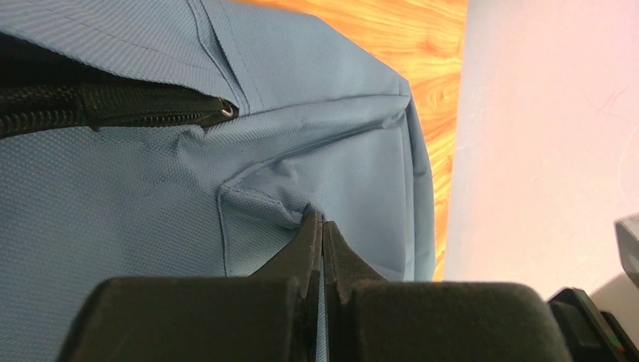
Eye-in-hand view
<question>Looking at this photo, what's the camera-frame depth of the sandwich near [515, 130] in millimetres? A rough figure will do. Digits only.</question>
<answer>No sandwich in this image</answer>
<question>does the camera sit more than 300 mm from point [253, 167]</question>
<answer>No</answer>
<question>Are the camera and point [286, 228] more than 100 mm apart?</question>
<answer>Yes</answer>
